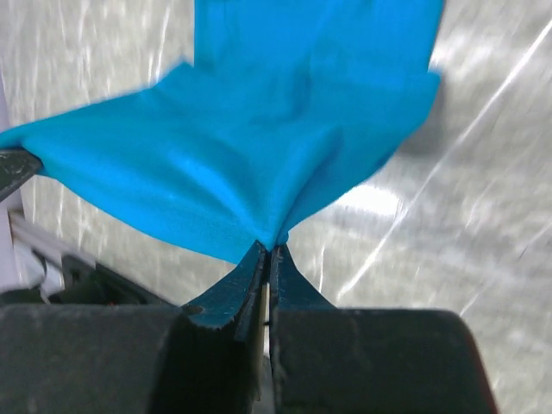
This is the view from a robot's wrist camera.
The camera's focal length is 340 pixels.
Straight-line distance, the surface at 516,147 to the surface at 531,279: 8.9cm.
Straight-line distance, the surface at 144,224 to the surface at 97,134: 6.0cm.
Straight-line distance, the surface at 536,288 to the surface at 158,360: 26.5cm.
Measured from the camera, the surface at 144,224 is 18.1cm away.
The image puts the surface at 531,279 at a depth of 22.2cm.
